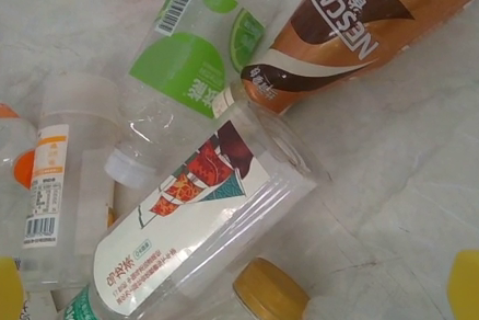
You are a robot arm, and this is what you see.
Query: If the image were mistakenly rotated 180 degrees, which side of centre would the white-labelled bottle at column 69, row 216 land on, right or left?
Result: right
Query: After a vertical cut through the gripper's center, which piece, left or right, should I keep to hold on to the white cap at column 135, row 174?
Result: left
